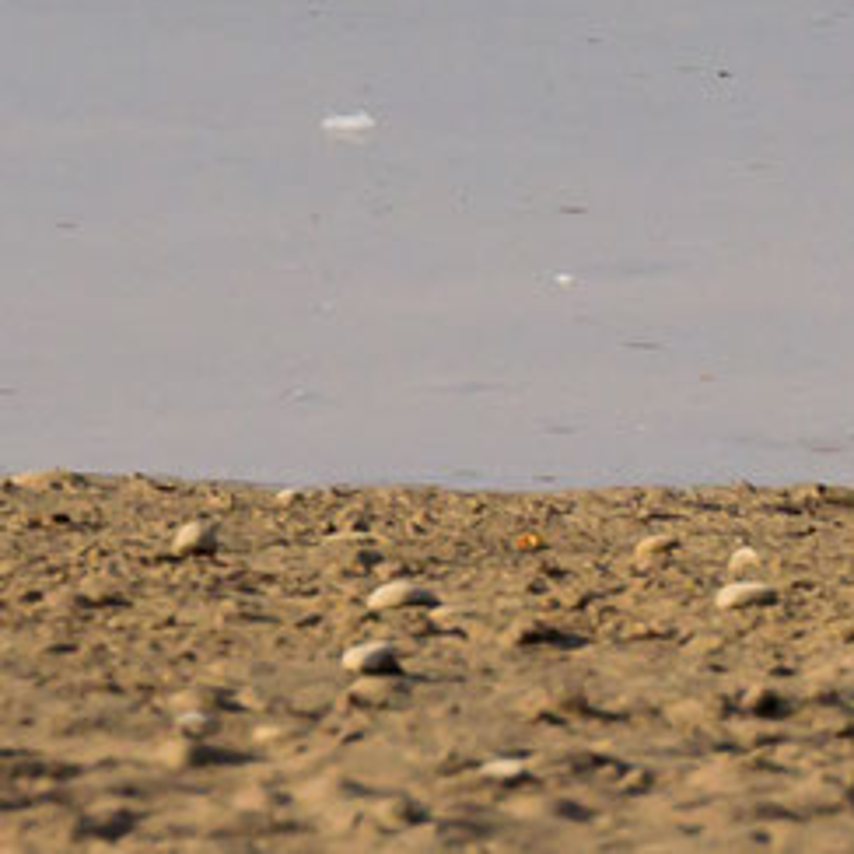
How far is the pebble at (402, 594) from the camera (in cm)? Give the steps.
Opposite edges: (364, 600), (437, 596)
Physical size ≈ 11.6 cm
Size in pixels = √((437 − 364)² + (600 − 596)²) = 73 px
Focal length ≈ 8410 px
Distance = focal length × physical size / size in pixels = 8410 × 11.6 / 73 = 1336.4 cm
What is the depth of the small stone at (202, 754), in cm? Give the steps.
Opposite edges: (158, 757), (238, 757)
Physical size ≈ 10.9 cm
Size in pixels = 238 − 158 = 80 px
Distance = focal length × physical size / size in pixels = 8410 × 10.9 / 80 = 1145.9 cm
